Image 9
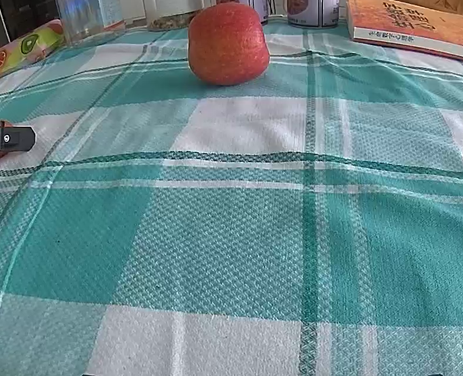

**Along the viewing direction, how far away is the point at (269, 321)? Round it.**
About 12 centimeters.

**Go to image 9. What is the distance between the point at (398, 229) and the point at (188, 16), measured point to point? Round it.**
Roughly 42 centimeters.

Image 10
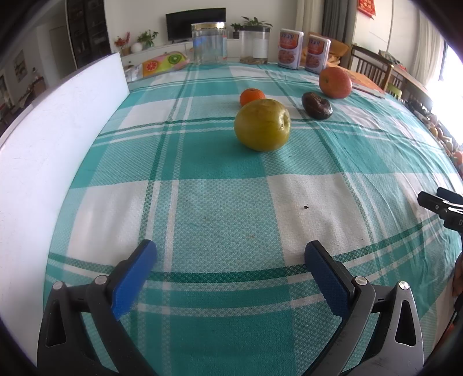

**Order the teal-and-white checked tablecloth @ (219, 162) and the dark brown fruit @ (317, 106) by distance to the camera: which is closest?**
It looks like the teal-and-white checked tablecloth is nearer.

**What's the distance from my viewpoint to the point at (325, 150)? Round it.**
Estimated at 17 centimeters.

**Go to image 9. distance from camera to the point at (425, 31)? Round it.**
Roughly 33 centimeters.

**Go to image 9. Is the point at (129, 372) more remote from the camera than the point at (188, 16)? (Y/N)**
N

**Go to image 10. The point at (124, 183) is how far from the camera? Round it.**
Depth: 14 centimeters.

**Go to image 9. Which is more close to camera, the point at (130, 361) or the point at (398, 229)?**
It looks like the point at (130, 361) is nearer.

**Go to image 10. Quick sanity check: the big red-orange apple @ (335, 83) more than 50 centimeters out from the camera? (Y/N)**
N

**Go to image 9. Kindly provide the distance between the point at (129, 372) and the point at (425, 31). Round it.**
They're about 41 centimeters apart.

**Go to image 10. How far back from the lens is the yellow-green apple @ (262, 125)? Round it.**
Roughly 13 centimeters.

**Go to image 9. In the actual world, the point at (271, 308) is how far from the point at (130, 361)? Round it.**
Just about 5 centimeters.

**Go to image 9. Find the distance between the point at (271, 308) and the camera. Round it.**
Looks like 13 centimeters.

